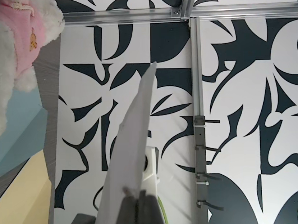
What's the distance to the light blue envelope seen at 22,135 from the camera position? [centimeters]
55.5 cm
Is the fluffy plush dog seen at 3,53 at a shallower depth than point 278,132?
yep
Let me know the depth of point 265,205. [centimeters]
78.8 cm
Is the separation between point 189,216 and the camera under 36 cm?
nope
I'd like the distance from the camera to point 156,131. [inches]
31.4 in
